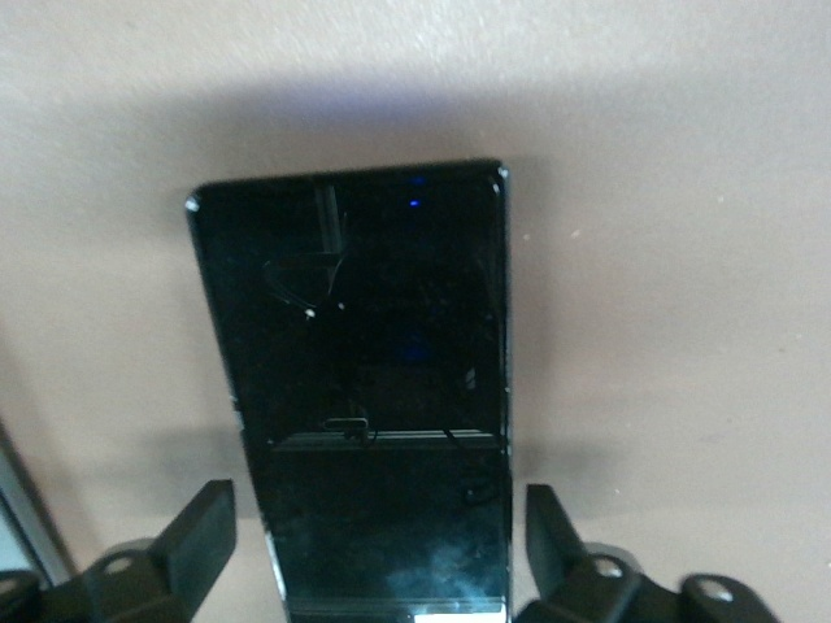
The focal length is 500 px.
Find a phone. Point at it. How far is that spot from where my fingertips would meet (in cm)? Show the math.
Where the fingertips would meet: pixel (385, 496), depth ≈ 16.4 cm
Phone: pixel (365, 391), depth ≈ 12.4 cm
Ahead = object depth − fingertip depth = 12.4 − 16.4 = -4.0 cm
Right of the fingertips ≈ -0.2 cm
Down from the fingertips ≈ -4.1 cm
Straight-line distance = √(ahead² + right² + down²) = √((-4.0)² + (-0.2)² + (-4.1)²) = 5.7 cm
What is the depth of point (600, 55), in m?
0.105
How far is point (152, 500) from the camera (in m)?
0.152
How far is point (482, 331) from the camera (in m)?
0.118
